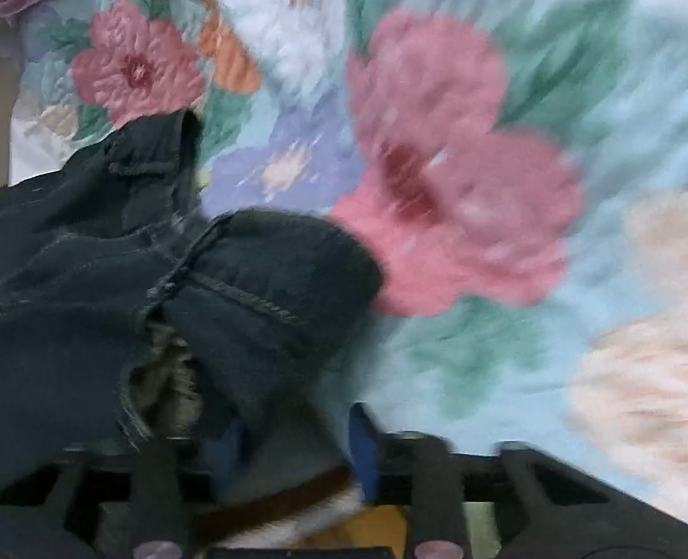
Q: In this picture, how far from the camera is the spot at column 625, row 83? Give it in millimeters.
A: 134 millimeters.
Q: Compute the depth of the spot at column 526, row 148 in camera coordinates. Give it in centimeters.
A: 16.7 centimeters.
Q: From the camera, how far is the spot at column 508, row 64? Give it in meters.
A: 0.159 meters.
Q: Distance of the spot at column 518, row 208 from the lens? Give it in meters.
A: 0.176 meters.
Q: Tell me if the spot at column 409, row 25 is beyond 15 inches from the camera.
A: No.
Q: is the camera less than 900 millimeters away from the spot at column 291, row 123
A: Yes.
